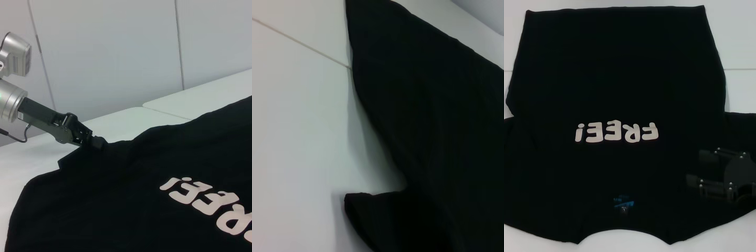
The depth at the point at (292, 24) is 33.4cm.
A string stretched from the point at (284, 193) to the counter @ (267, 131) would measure 4.9cm.
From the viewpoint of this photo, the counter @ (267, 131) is 22.2cm away.
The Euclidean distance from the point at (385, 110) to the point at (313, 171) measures 12.1cm.
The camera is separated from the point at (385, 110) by 32.0cm.
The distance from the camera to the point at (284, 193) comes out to 19.7cm.
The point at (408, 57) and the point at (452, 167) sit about 18.3cm from each other.
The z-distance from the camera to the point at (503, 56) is 79.1cm.
